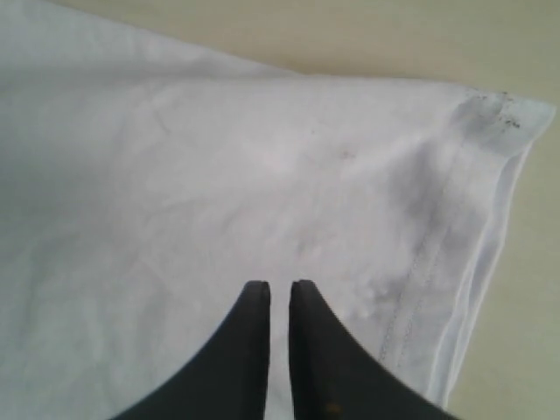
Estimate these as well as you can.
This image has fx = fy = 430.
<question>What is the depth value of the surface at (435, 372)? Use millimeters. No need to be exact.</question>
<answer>188</answer>
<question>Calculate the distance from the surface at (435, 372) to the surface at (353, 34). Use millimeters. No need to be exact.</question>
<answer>156</answer>
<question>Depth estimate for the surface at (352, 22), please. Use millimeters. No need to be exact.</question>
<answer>204</answer>
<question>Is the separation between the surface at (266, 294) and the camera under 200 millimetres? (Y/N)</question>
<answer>Y.</answer>
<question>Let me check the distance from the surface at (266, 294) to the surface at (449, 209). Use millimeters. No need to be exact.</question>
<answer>119</answer>
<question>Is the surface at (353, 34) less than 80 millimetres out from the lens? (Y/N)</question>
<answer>N.</answer>
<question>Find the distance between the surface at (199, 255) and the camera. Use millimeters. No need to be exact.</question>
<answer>187</answer>
